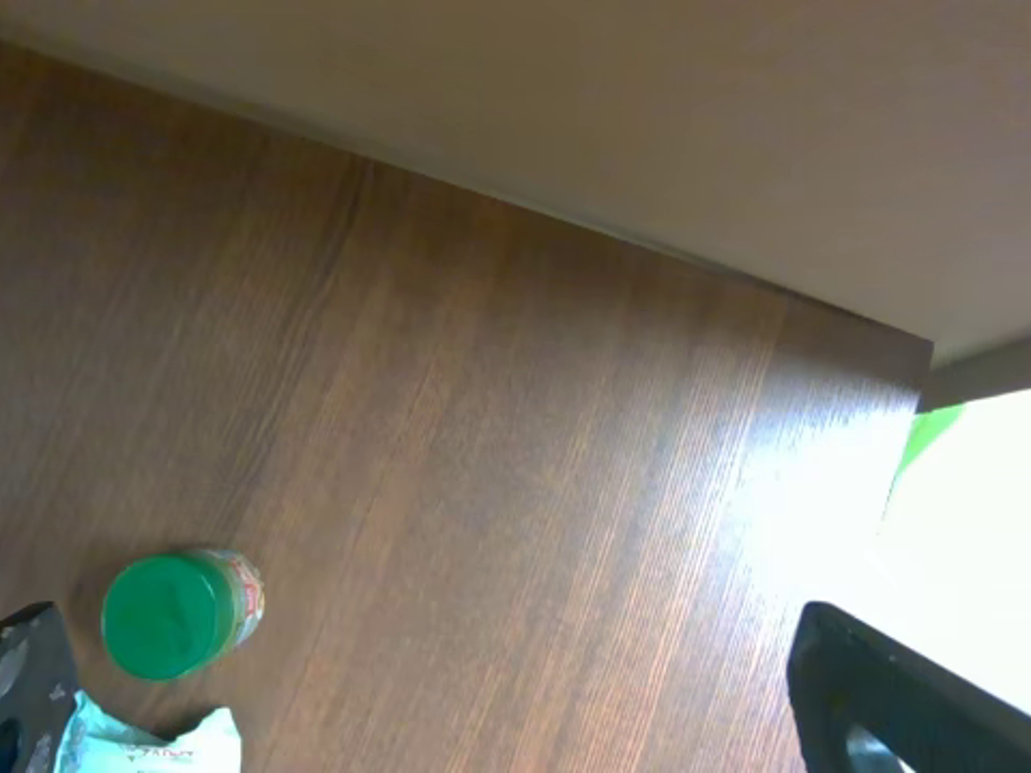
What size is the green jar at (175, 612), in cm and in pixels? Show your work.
True size ≈ 9.3 cm
Opposite edges: (105, 636), (261, 584)
Apparent size = √((261 - 105)² + (636 - 584)²) = 164 px
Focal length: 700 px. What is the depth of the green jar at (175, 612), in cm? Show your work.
Depth = focal length × true size / apparent size = 700 × 9.3 / 164 = 39.7 cm
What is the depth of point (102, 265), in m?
0.498
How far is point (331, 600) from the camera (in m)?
0.450
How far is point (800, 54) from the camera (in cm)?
27.2
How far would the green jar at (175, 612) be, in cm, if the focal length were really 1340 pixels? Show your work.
Depth = focal length × true size / apparent size = 1340 × 9.3 / 164 = 76.0 cm
